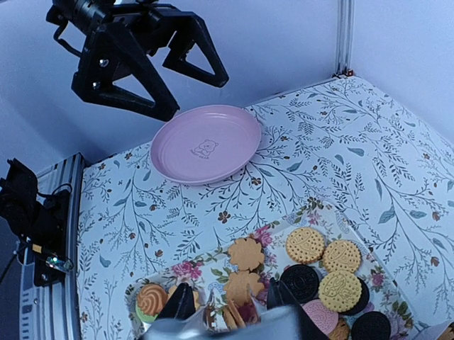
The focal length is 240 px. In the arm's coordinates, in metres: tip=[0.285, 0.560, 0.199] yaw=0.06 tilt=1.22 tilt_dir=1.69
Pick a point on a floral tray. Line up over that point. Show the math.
Floral tray: pixel (207, 273)
Going straight down, the gripper lands at: (257, 331)
Gap right in the image ≈ -0.057 m
Gap up in the image ≈ 0.076 m
Image right, in the arm's axes = (cos(yaw), sin(yaw)) = (cos(0.06), sin(0.06)) = (0.998, 0.060)
Image up, in the arm's axes = (-sin(yaw), cos(yaw)) = (-0.060, 0.998)
Move = gap right × image right + gap up × image up = -0.057 × (0.998, 0.060) + 0.076 × (-0.060, 0.998) = (-0.061, 0.072) m
Target = tip + move = (0.285, 0.560) + (-0.061, 0.072) = (0.224, 0.632) m
Distance to move = √((-0.061)² + 0.072²) = 0.094 m
Lined up before moving (within 0.02 m)? 0.094 ≥ 0.02, so no
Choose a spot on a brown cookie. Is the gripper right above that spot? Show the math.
Brown cookie: pixel (245, 251)
Going straight down, the gripper lands at: (257, 331)
Gap right in the image ≈ -0.007 m
Gap up in the image ≈ 0.094 m
Image right, in the arm's axes = (cos(yaw), sin(yaw)) = (cos(0.06), sin(0.06)) = (0.998, 0.060)
Image up, in the arm's axes = (-sin(yaw), cos(yaw)) = (-0.060, 0.998)
Move = gap right × image right + gap up × image up = -0.007 × (0.998, 0.060) + 0.094 × (-0.060, 0.998) = (-0.013, 0.093) m
Target = tip + move = (0.285, 0.560) + (-0.013, 0.093) = (0.272, 0.653) m
Distance to move = √((-0.013)² + 0.093²) = 0.094 m
Lined up (within 0.02 m)? 0.094 ≥ 0.02, so no
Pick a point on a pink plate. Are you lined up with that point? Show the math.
Pink plate: pixel (207, 143)
Going straight down, the gripper lands at: (257, 331)
Gap right in the image ≈ -0.063 m
Gap up in the image ≈ 0.309 m
Image right, in the arm's axes = (cos(yaw), sin(yaw)) = (cos(0.06), sin(0.06)) = (0.998, 0.060)
Image up, in the arm's axes = (-sin(yaw), cos(yaw)) = (-0.060, 0.998)
Move = gap right × image right + gap up × image up = -0.063 × (0.998, 0.060) + 0.309 × (-0.060, 0.998) = (-0.081, 0.305) m
Target = tip + move = (0.285, 0.560) + (-0.081, 0.305) = (0.204, 0.865) m
Distance to move = √((-0.081)² + 0.305²) = 0.316 m
Lined up (within 0.02 m)? 0.316 ≥ 0.02, so no
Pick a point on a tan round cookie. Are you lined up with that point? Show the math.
Tan round cookie: pixel (305, 244)
Going straight down, the gripper lands at: (257, 331)
Gap right in the image ≈ 0.066 m
Gap up in the image ≈ 0.094 m
Image right, in the arm's axes = (cos(yaw), sin(yaw)) = (cos(0.06), sin(0.06)) = (0.998, 0.060)
Image up, in the arm's axes = (-sin(yaw), cos(yaw)) = (-0.060, 0.998)
Move = gap right × image right + gap up × image up = 0.066 × (0.998, 0.060) + 0.094 × (-0.060, 0.998) = (0.060, 0.098) m
Target = tip + move = (0.285, 0.560) + (0.060, 0.098) = (0.345, 0.658) m
Distance to move = √(0.060² + 0.098²) = 0.115 m
Lined up (within 0.02 m)? 0.115 ≥ 0.02, so no
